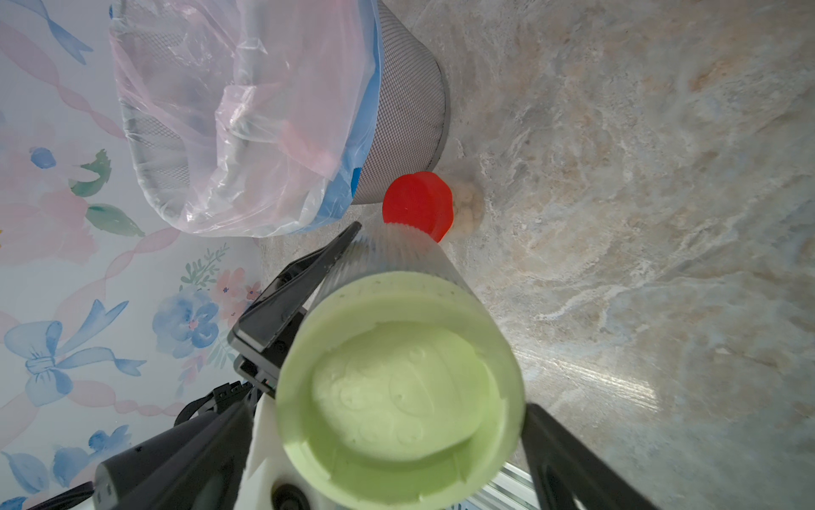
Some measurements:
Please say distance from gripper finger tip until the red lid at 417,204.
About 207 millimeters straight-line.
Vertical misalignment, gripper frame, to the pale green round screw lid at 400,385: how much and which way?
15 millimeters up.
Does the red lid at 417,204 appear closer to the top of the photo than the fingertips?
Yes.
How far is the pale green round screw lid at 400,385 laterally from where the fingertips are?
Close to 3 millimeters right.
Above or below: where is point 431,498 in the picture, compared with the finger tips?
Point 431,498 appears below the finger tips in the picture.
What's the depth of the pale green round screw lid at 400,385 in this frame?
Its depth is about 88 millimeters.
